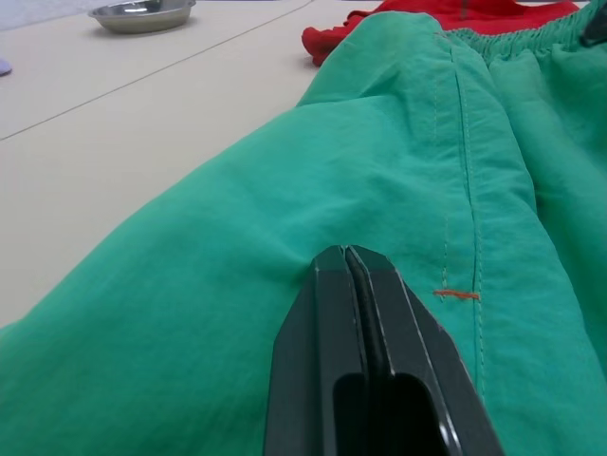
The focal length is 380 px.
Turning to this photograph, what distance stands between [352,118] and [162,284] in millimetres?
97

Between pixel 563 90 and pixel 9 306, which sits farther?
pixel 563 90

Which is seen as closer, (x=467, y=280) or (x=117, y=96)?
(x=467, y=280)

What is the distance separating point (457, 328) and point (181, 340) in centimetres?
6.3

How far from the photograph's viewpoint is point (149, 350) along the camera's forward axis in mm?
74

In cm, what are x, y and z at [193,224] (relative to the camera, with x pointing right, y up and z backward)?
(-2.7, 0.1, -9.3)

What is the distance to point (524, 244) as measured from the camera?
105 mm

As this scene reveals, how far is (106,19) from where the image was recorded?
0.478m

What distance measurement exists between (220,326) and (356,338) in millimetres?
32

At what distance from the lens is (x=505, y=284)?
0.096m

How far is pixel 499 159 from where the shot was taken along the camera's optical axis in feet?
0.430

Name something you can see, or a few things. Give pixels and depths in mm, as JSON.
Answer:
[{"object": "teal cloth", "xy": [285, 218], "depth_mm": 104}]

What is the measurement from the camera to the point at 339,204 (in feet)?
0.358

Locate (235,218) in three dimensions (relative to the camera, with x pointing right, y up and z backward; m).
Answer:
(-0.018, 0.002, -0.098)

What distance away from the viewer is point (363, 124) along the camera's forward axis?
14.1cm

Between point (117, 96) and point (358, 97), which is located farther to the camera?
point (117, 96)

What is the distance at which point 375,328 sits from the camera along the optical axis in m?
0.063

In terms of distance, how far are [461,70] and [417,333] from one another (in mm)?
146
